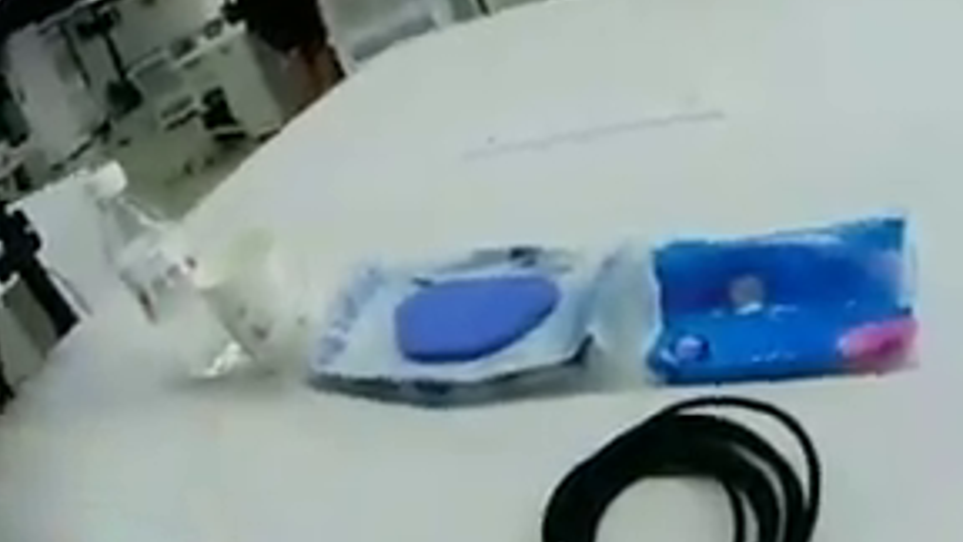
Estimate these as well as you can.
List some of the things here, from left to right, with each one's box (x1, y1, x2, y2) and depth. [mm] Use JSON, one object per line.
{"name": "clear plastic bottle", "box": [90, 164, 247, 378], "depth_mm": 439}
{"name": "blue and white packet", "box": [308, 244, 609, 405], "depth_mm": 410}
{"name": "blue plastic packet", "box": [645, 217, 916, 385], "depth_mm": 332}

